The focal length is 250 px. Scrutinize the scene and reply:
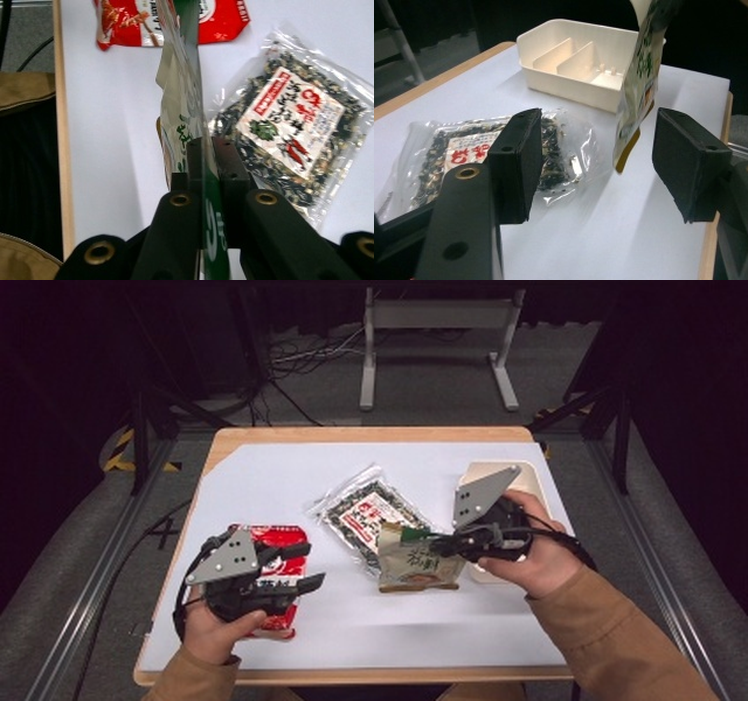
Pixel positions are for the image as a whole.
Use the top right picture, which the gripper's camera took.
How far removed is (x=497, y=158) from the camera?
0.253 feet

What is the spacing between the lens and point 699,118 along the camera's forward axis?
1.316 feet

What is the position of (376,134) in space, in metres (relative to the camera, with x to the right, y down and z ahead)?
(-0.280, -0.008, 0.411)

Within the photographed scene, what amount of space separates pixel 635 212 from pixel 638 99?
0.134m

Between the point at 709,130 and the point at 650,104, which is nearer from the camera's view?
the point at 650,104

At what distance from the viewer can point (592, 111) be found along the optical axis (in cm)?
42.9

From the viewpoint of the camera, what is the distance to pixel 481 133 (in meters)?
0.376

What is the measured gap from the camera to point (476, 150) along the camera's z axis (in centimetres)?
34.6

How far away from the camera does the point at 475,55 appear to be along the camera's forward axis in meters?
2.233

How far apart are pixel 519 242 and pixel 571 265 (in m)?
0.060

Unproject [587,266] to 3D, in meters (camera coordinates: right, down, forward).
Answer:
(0.025, 0.122, 0.242)

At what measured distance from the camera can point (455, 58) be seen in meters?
2.194

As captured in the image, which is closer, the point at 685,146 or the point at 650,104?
the point at 685,146

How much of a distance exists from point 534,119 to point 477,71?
50.6cm

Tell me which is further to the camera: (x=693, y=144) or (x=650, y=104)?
(x=650, y=104)

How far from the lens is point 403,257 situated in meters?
0.065

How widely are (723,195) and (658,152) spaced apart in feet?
0.109
